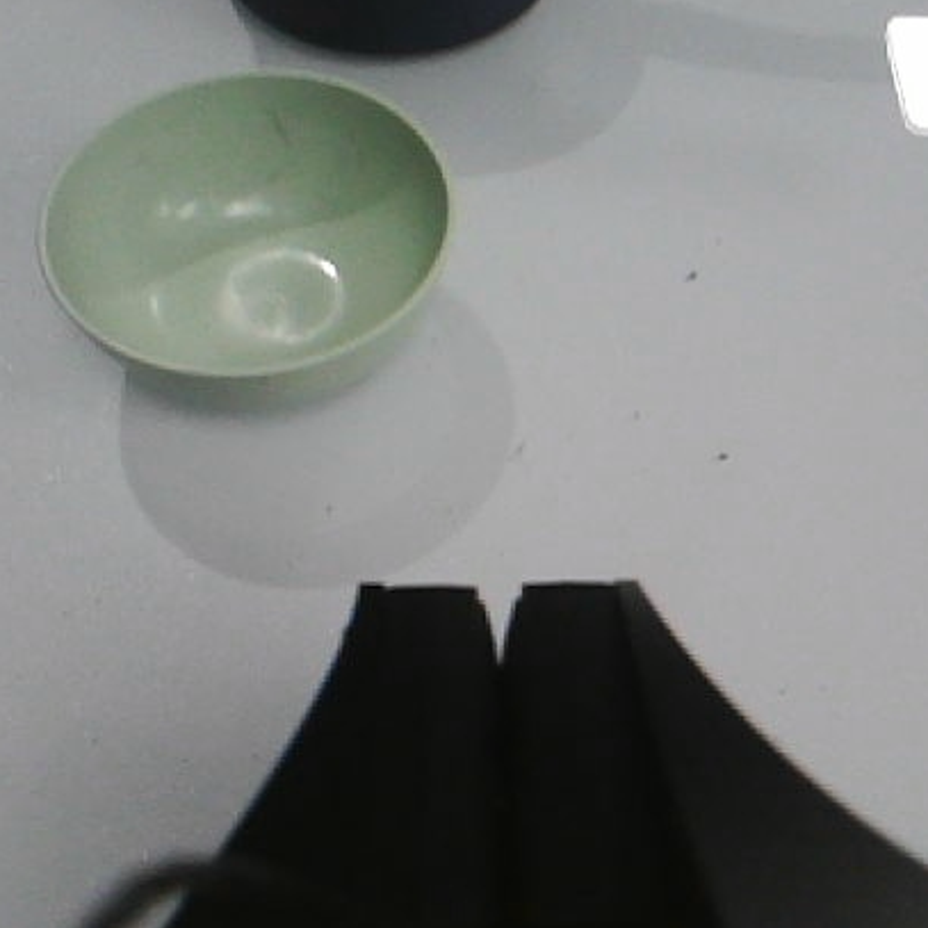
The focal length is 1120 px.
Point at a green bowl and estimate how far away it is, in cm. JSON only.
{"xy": [249, 226], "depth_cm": 44.5}
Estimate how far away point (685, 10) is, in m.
0.519
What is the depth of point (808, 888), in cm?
7.2
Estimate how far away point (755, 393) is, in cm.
40.2
